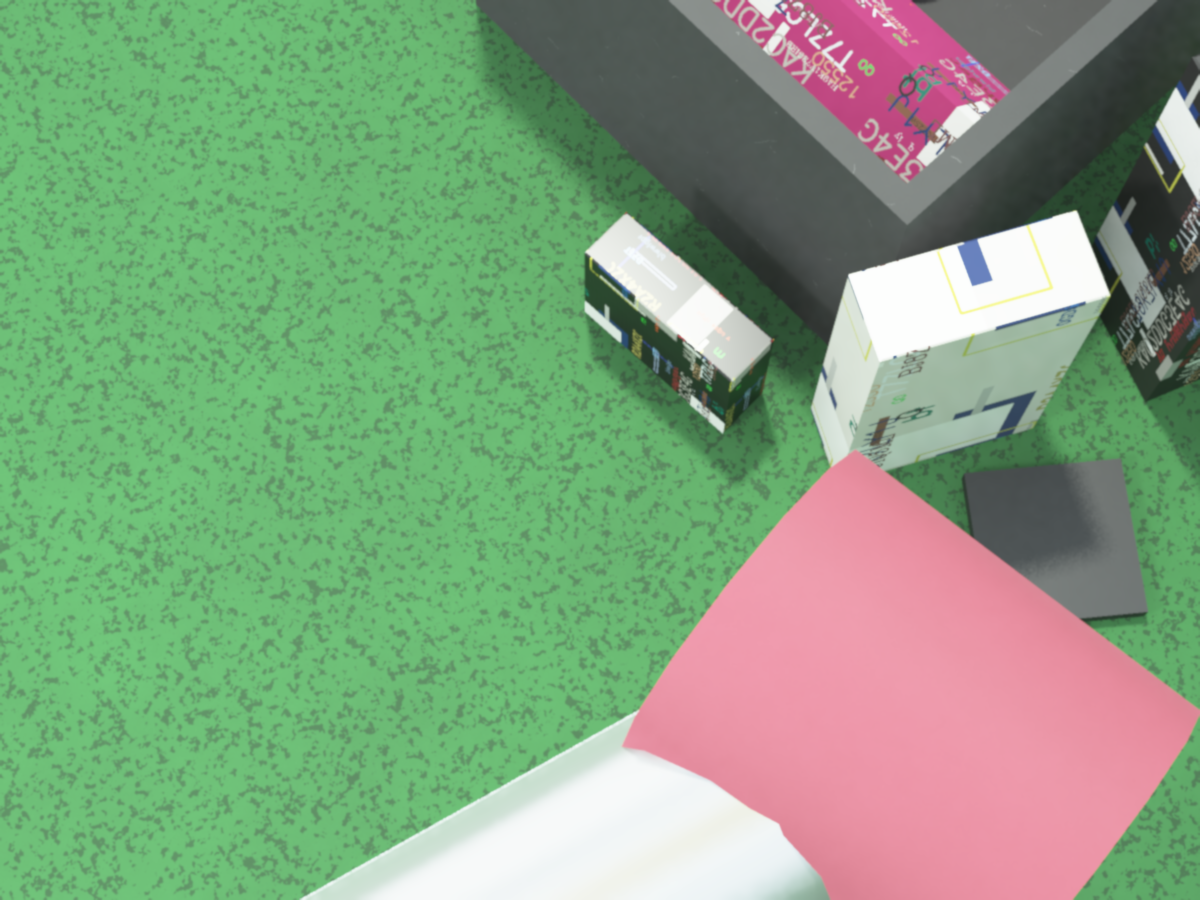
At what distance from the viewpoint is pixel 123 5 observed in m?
1.086

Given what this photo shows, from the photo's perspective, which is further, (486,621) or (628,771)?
(486,621)

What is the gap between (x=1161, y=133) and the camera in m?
0.894

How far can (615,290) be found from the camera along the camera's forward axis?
3.209ft

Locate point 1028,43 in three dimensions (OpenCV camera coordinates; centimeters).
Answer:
(20.5, -19.5, 107.7)

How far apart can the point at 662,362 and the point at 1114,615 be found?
22.8 cm

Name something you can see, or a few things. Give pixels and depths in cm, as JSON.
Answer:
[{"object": "box", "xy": [675, 322], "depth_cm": 96.1}]

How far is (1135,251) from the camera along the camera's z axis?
966mm

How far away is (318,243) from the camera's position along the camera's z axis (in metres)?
1.048

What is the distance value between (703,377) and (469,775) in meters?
0.200

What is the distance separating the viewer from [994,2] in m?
1.084

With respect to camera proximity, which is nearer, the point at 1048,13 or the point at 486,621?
the point at 486,621

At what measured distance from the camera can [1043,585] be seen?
0.990 metres

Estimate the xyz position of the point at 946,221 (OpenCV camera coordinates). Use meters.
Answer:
(0.141, -0.093, 0.917)

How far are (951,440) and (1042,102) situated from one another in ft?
0.578

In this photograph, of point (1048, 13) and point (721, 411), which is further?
point (1048, 13)

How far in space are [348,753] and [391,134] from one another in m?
0.295

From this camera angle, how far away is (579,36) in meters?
1.005
